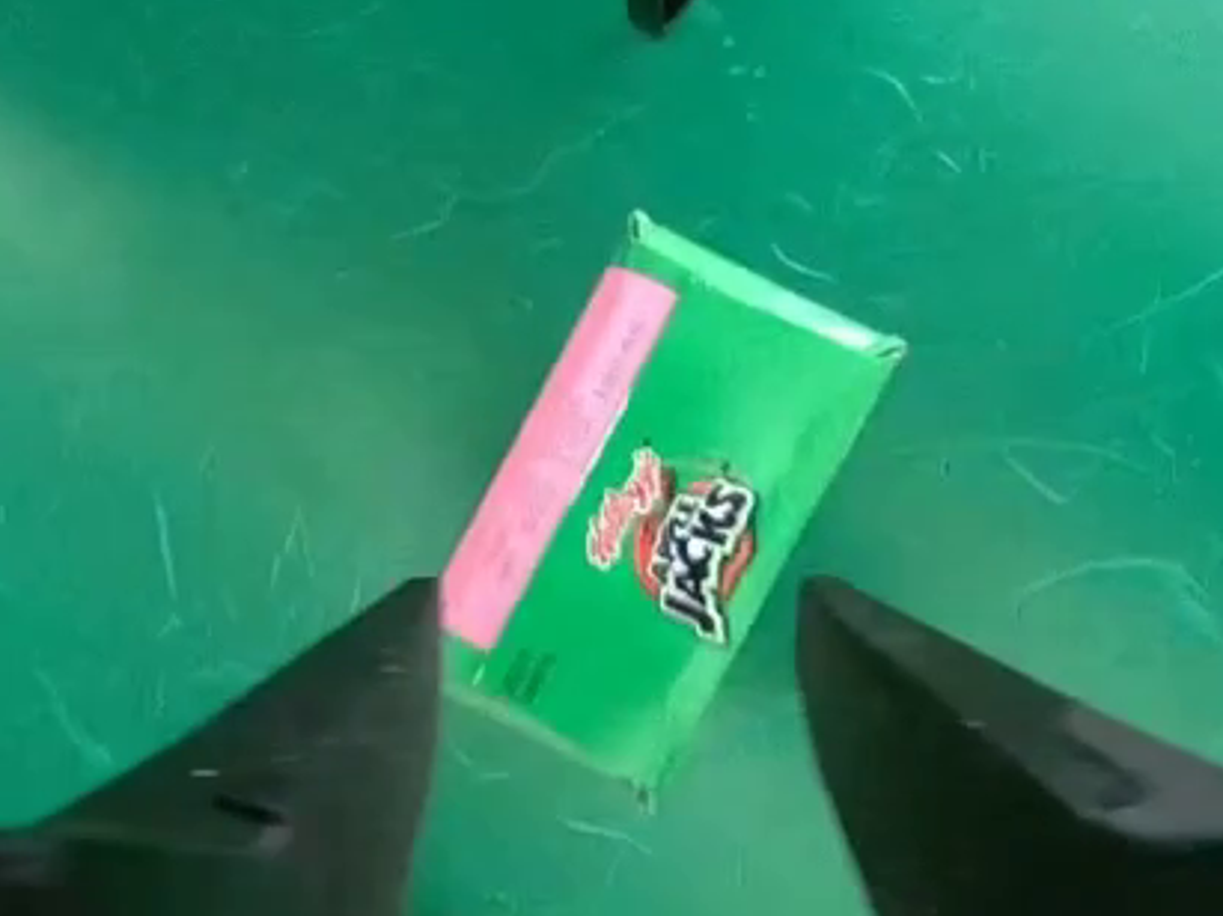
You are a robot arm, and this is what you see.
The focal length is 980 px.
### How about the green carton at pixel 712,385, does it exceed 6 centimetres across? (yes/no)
No.

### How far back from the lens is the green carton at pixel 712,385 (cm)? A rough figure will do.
13

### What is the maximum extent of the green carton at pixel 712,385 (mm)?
70

